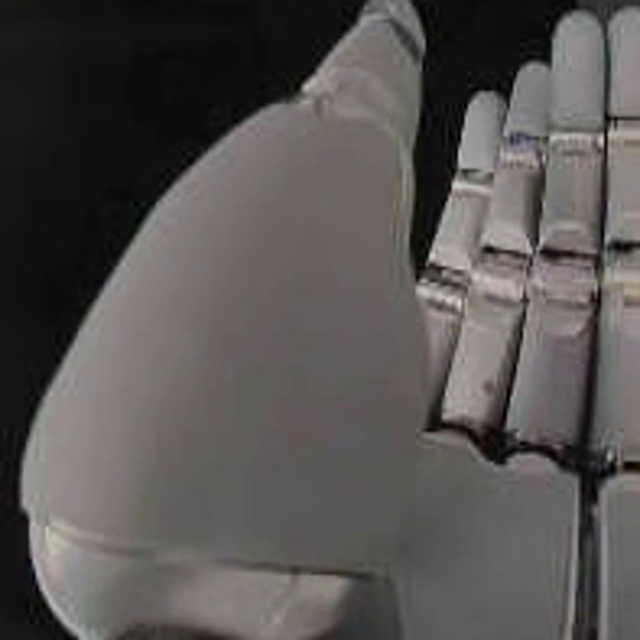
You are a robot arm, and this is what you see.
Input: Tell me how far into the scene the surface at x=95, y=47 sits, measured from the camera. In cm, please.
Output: 78.2 centimeters
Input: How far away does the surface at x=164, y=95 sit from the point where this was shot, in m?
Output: 0.718 meters
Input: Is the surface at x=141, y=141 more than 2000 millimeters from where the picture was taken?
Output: no
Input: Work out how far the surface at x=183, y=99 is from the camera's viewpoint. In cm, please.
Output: 70.5 centimeters
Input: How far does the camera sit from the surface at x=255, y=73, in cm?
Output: 67.4 centimeters
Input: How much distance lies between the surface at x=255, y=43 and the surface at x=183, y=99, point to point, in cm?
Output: 14.8 centimeters
